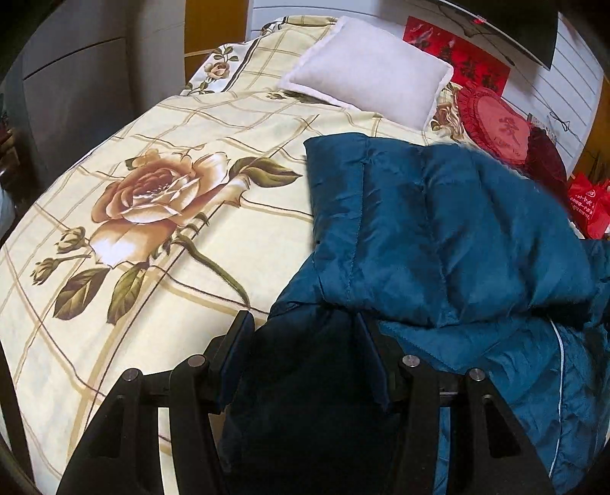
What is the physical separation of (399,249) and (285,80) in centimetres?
56.2

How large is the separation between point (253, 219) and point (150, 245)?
0.09 meters

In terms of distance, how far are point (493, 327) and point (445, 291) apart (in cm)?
5.6

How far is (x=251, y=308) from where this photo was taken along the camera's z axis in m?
0.14

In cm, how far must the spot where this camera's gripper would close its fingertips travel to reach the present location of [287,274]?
4.0

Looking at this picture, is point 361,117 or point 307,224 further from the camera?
point 361,117

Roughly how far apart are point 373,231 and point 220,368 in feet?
0.36

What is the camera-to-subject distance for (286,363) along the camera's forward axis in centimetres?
10.2

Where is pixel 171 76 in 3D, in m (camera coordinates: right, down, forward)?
(-0.714, -0.959, 0.819)

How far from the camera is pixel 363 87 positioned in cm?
44.6

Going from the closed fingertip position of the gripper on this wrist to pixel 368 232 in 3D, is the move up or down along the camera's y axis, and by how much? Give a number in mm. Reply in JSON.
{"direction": "up", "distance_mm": 49}

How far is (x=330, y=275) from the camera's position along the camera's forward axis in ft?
0.40

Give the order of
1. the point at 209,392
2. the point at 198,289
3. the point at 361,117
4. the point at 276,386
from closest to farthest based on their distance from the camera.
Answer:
the point at 209,392, the point at 276,386, the point at 198,289, the point at 361,117

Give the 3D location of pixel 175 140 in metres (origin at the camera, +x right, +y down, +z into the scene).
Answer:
(-0.186, -0.167, 0.271)

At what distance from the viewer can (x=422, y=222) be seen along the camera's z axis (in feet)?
0.47

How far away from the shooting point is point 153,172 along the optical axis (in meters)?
0.23

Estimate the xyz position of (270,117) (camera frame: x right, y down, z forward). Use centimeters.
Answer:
(-6.1, -24.4, 35.9)

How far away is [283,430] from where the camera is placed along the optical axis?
80 mm

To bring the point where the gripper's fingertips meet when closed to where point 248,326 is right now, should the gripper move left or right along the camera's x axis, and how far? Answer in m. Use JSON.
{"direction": "left", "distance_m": 0.027}

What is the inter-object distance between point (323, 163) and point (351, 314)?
0.14 metres

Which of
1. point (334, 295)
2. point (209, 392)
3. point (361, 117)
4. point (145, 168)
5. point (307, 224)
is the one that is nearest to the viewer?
point (209, 392)

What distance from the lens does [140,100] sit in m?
0.93

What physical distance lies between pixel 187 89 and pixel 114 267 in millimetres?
662

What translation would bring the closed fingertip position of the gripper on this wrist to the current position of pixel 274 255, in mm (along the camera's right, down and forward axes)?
(-22, -35, 40)

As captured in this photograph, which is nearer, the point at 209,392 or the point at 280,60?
the point at 209,392

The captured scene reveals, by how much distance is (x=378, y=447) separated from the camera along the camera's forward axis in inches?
2.88
